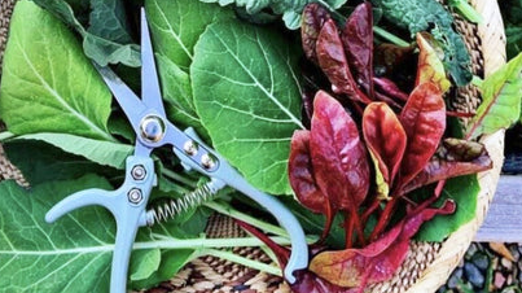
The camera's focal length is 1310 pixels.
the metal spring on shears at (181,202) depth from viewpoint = 28in
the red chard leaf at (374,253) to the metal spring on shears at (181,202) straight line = 4in
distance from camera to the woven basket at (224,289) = 30in
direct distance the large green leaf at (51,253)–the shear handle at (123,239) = 2in
